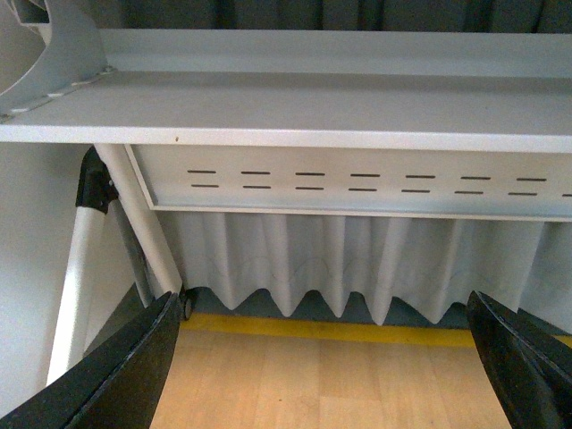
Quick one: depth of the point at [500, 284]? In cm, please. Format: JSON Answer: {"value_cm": 70.0}
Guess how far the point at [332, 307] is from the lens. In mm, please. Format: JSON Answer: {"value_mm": 805}
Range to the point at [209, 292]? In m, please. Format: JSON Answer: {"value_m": 0.860}
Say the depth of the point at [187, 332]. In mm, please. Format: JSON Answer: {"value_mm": 773}
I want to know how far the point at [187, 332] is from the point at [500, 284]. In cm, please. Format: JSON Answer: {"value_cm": 65.5}
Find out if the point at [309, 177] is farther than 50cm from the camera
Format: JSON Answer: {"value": true}
